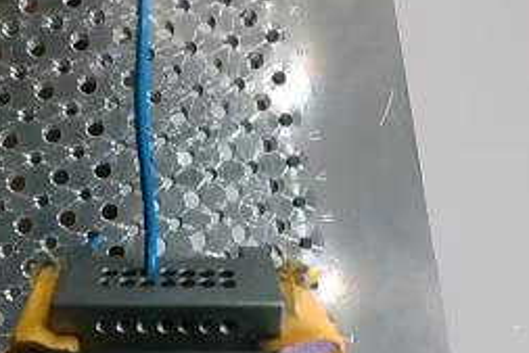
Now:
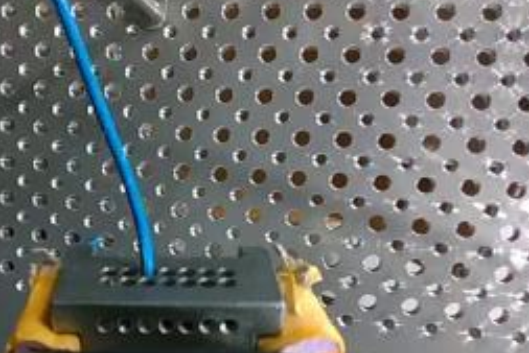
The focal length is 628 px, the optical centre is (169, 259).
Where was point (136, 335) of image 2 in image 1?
moved
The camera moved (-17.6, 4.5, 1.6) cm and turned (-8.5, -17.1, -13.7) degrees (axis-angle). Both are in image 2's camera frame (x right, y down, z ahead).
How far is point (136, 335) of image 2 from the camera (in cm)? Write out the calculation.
Same point in image 1: it moved, so can't triangulate
Estimated depth ≈ 11.8 cm
